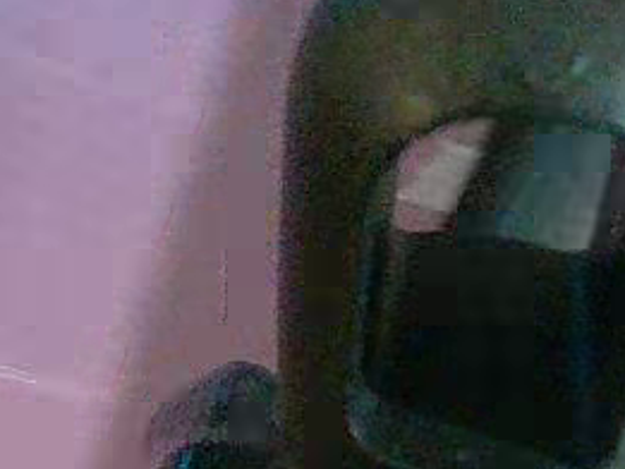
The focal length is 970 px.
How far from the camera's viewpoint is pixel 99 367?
1.482 ft

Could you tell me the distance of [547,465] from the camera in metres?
0.055

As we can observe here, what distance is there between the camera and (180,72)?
1.274 ft

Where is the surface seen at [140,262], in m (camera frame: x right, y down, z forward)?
(-0.076, 0.014, 0.428)

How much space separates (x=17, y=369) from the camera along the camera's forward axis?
17.43 inches

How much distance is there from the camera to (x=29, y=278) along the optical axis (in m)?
0.420

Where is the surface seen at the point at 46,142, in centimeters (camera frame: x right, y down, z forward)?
(-10.5, -3.5, 39.0)

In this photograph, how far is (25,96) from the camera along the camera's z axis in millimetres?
379

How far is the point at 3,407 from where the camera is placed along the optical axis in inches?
17.82

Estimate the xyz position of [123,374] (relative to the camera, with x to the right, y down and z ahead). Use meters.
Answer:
(-0.090, 0.068, 0.457)

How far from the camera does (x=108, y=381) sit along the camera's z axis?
458 mm

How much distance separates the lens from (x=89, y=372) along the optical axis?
452mm
